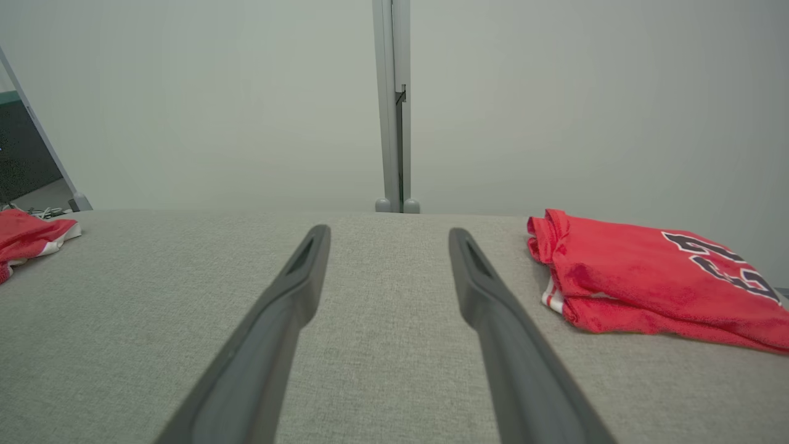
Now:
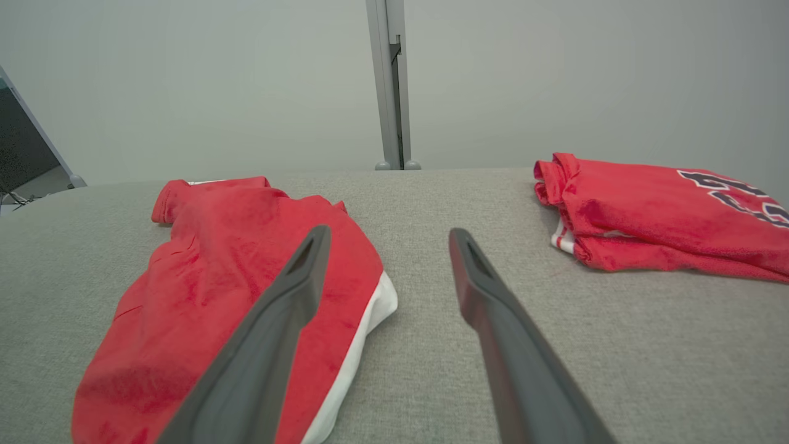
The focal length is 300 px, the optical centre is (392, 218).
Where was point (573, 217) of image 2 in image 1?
[562, 278]
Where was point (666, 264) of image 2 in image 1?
[648, 328]
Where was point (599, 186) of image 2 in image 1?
[587, 247]
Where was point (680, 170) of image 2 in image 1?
[665, 231]
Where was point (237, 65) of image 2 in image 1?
[250, 101]
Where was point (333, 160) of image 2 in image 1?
[335, 194]
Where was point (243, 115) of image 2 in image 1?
[251, 147]
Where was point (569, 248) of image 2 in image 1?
[559, 307]
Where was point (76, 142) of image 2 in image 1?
[84, 162]
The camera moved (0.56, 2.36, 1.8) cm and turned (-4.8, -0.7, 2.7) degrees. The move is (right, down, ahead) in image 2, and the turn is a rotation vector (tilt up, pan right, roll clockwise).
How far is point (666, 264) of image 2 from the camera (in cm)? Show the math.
Match in image 1: (648, 328)
Lens distortion: too large to triangulate
Estimated depth ≈ 21.3 cm
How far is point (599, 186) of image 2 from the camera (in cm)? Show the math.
Match in image 1: (587, 247)
Lens distortion: small
Without the rotation = (587, 247) rotated by (4.8, 0.7, -2.7) degrees = (592, 213)
Parallax in y = 213 - 186 = 27 px
Pixels from centre = 213 - 218 = -5 px
Depth = (focal length × move down - pixels from centre × move ahead) / parallax = (300 × 2.36 - (-5) × 1.8) / 27 = (708 - (-9)) / 27 = 717 / 27 = 26.6 cm
